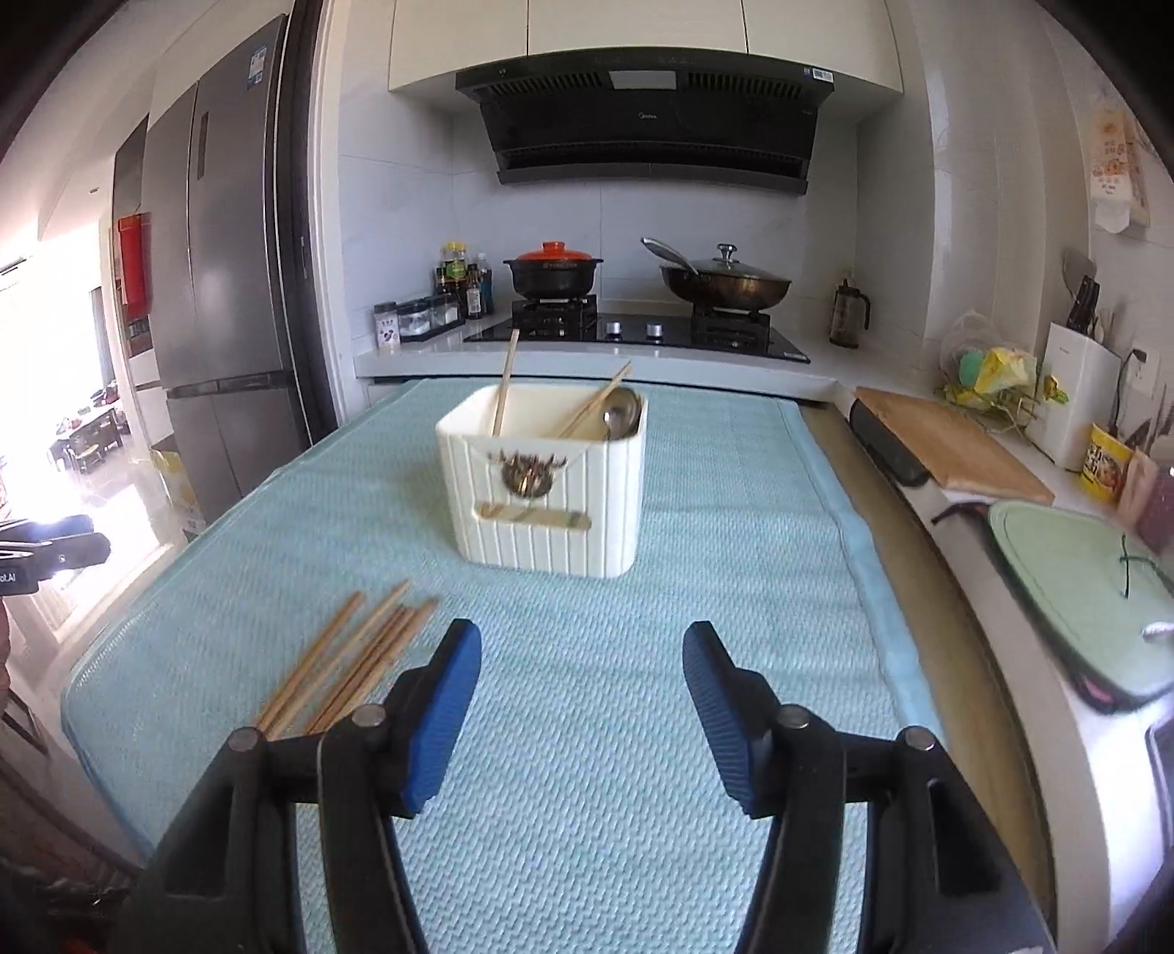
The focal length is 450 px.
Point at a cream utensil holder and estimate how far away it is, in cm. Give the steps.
Location: (547, 483)
Endpoints: (443, 471), (642, 484)
Size in the image = sqrt((642 - 443)**2 + (484 - 471)**2) = 199 px
Real size ~ 15.6 cm
Distance = focal length * real size / size in the image = 450 * 15.6 / 199 = 35.3 cm
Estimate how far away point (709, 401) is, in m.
0.74
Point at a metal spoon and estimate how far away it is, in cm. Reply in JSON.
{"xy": [623, 412], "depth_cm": 40.9}
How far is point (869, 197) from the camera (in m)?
0.83
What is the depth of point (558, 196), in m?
1.13
